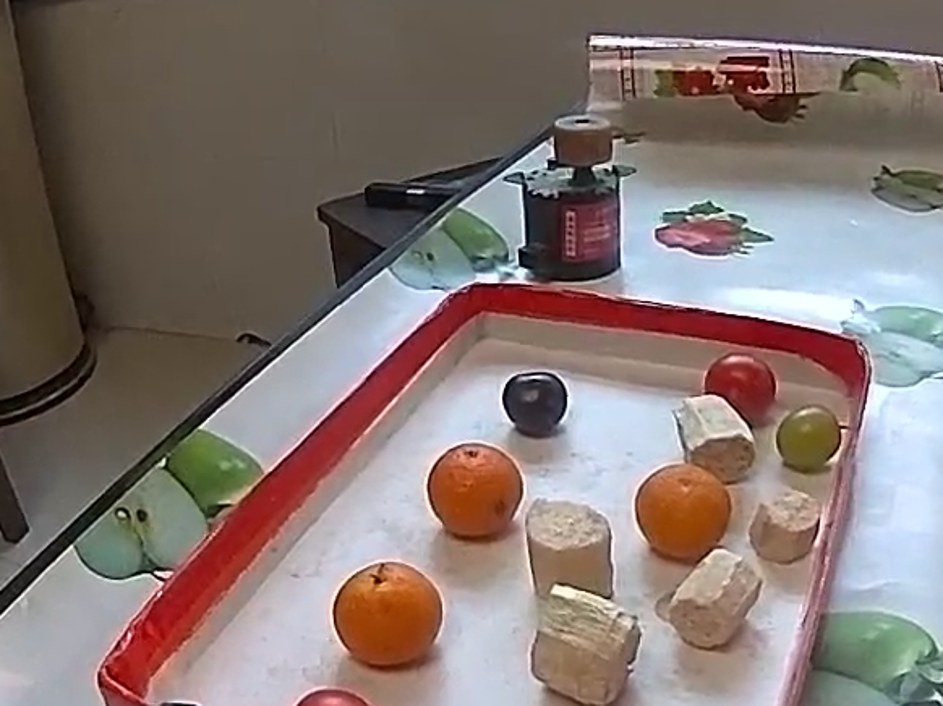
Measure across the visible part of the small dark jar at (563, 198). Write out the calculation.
Physical size: about 5.8 cm
Edge pixels: (520, 198), (621, 198)
Size in the image = 621 - 520 = 101 px
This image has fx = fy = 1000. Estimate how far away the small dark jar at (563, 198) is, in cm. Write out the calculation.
Depth = focal length * physical size / size in the image = 1000 * 5.8 / 101 = 57.4 cm
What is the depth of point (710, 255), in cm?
60.9
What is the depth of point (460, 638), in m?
0.340
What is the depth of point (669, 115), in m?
0.797
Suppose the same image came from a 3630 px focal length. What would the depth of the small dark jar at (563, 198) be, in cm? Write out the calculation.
Depth = focal length * physical size / size in the image = 3630 * 5.8 / 101 = 208.5 cm
